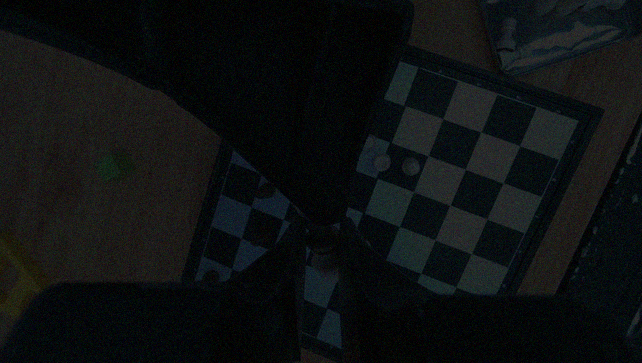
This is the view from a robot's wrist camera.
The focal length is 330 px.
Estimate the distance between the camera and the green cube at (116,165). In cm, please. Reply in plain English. 34.6 cm from the camera.
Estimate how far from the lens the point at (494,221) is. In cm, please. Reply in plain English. I'd estimate 29.8 cm.
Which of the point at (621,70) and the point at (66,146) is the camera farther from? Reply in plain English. The point at (66,146), it's more distant.
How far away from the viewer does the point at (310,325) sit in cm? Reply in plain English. That's 33.8 cm.
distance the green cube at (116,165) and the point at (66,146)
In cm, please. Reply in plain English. Looks like 9.3 cm.
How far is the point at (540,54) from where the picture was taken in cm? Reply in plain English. 28.9 cm from the camera.
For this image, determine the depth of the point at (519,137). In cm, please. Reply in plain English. Around 28.7 cm.
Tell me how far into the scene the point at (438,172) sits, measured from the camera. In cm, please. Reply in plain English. Somewhere near 30.0 cm.
